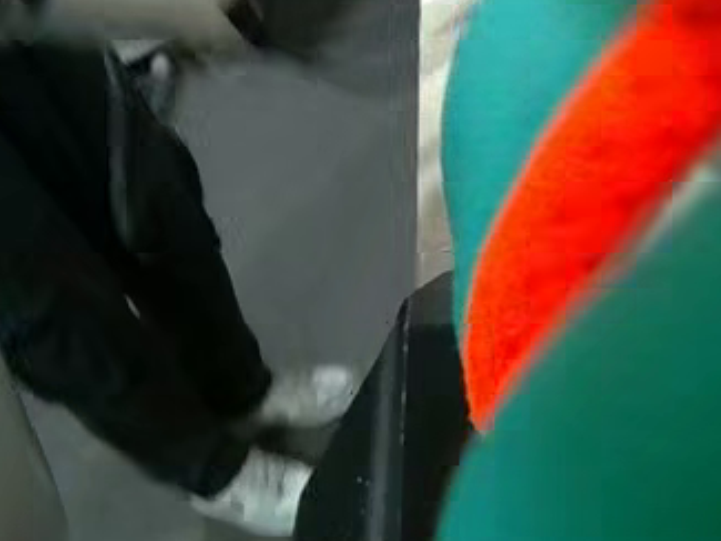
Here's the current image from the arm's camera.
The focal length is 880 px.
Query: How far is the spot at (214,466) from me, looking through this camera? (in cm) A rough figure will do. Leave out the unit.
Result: 103
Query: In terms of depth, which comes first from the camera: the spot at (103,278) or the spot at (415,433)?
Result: spot at (415,433)
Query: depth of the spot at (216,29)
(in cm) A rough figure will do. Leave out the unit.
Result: 38
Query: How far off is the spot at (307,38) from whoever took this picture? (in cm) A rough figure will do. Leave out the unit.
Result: 40
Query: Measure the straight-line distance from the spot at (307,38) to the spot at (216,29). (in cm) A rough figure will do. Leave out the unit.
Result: 4
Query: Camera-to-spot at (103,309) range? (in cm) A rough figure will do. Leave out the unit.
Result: 93
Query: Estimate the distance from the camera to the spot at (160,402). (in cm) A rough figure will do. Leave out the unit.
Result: 98
